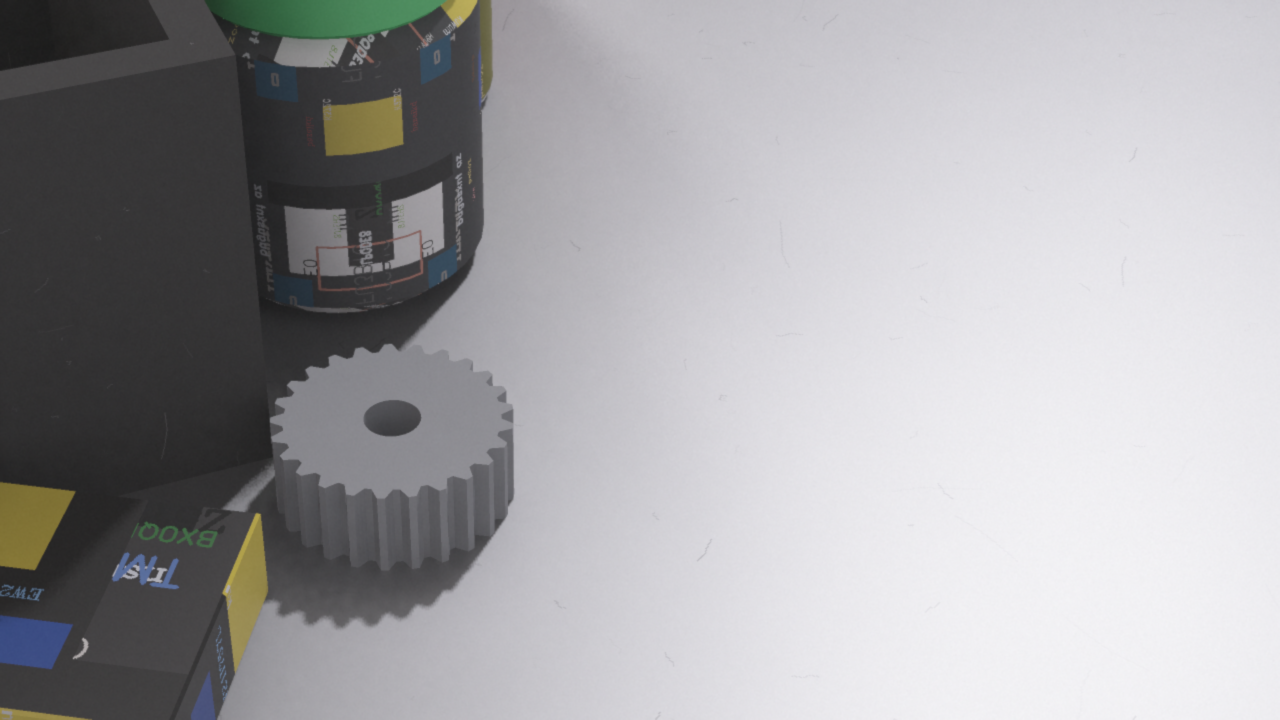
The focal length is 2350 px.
From this vantage point, how far off is the gear seen at column 393, row 456, in cm? Digits only. Answer: 57.3
Depth reading at the spot at column 688, row 362, in cm? Digits only. Answer: 64.3
Let me check the distance from the spot at column 485, row 307 to the gear seen at column 393, row 456. In cm, please. Digits only. Answer: 9.7
